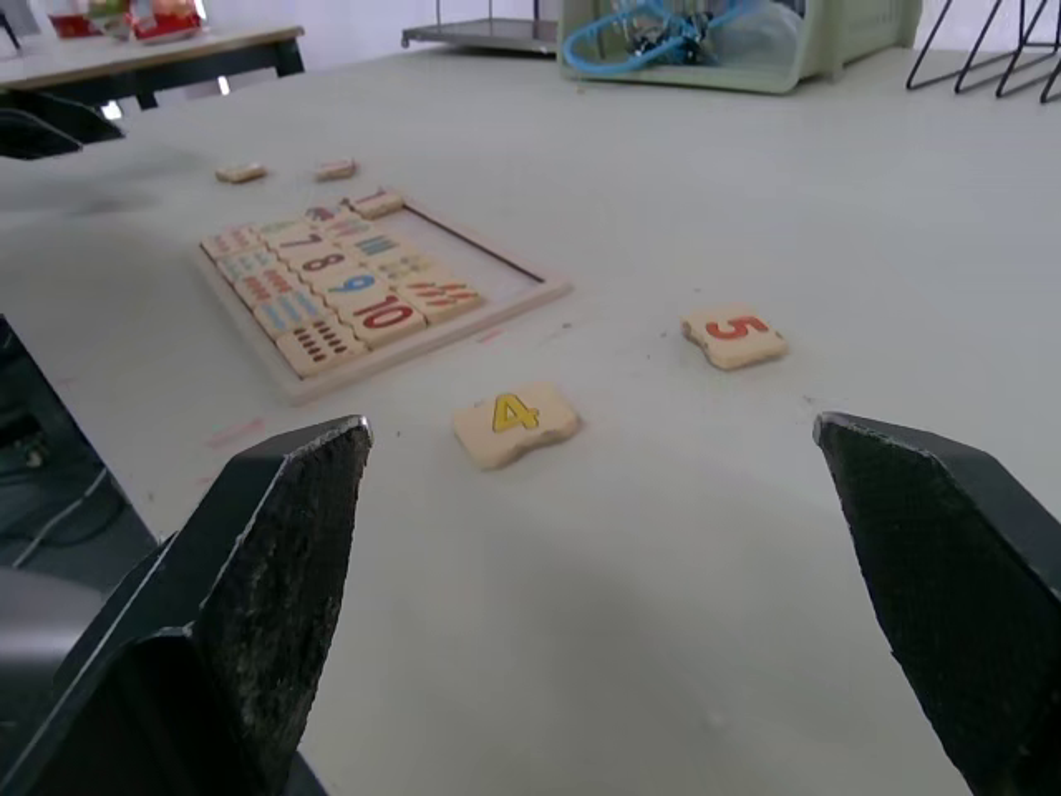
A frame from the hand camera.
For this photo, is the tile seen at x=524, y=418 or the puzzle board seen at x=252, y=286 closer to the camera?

The tile.

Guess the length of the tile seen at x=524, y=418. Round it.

About 4 cm.

